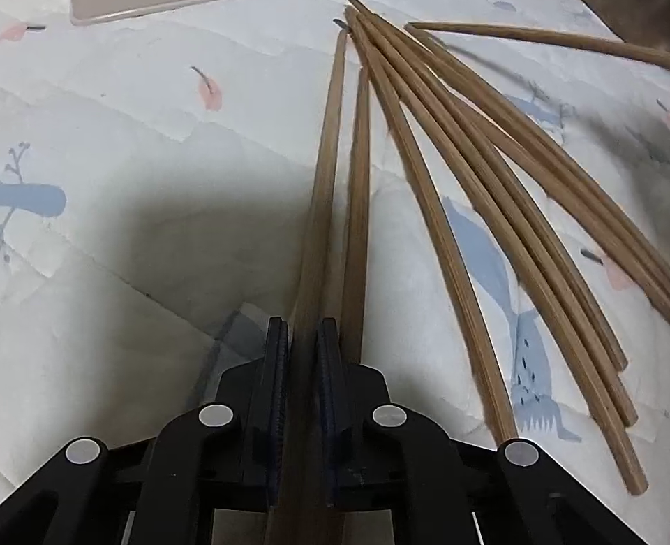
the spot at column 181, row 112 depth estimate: 16cm
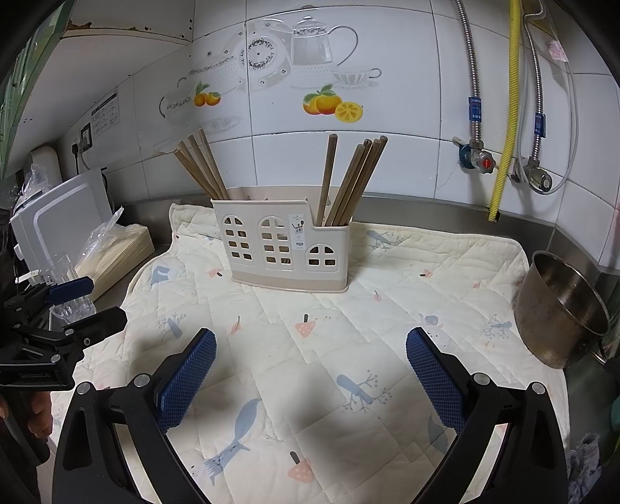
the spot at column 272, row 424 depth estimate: 19cm
